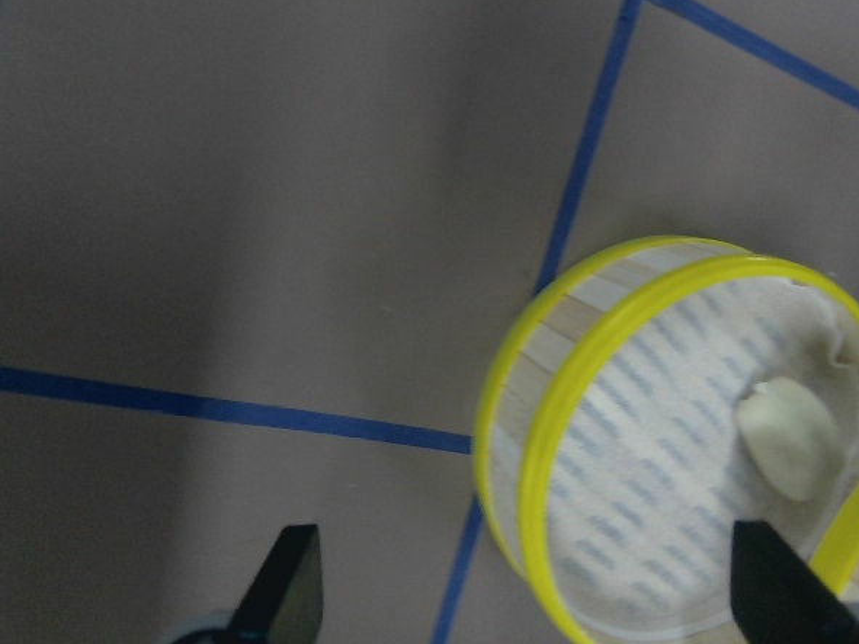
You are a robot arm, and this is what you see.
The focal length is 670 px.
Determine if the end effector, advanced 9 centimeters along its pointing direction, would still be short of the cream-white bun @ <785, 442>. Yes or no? yes
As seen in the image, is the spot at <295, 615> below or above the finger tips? below
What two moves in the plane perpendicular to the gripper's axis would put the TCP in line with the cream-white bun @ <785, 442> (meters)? 0.138 to the right and 0.030 down
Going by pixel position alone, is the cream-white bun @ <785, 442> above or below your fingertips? above
